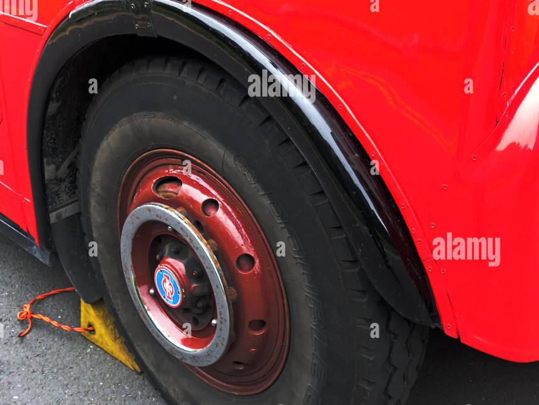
**i need the depth for the red wheel rim
I need it in centimeters.**
216

**How far back from the lens is the tyre? I need it in centimeters.**
206

**Nearer to camera: the surface at [311, 14], or the surface at [180, 298]?**
surface at [311, 14]

**How far back from the lens is the wheel arch? I need it in centimeters.**
189

**what depth is the surface at [360, 99] at
I need it in centimeters.**
180

